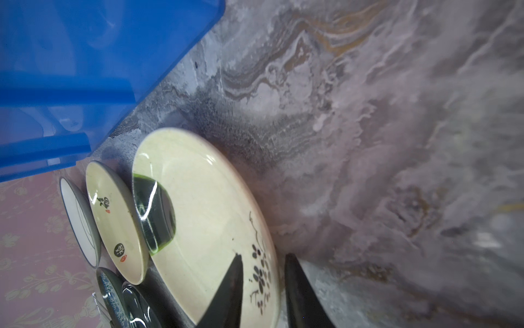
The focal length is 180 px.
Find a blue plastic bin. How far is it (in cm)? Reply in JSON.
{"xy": [88, 55], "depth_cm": 8.3}
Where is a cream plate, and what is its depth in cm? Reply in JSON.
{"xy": [102, 186], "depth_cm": 25.0}
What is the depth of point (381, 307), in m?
0.082
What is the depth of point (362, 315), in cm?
8.8
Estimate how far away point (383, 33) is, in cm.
6.2
